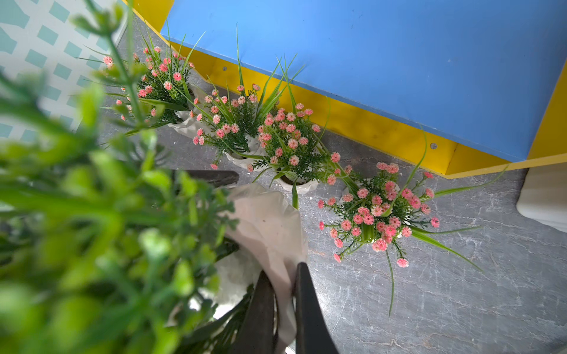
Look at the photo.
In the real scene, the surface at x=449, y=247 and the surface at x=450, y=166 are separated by 12.1 cm, point to point.
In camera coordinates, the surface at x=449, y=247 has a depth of 31.5 cm.
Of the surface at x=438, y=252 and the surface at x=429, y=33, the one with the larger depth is the surface at x=438, y=252.
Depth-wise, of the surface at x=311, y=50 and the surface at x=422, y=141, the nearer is the surface at x=311, y=50.
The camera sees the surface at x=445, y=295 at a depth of 30.9 cm.
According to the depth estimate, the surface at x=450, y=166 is 31.2 cm from the camera.
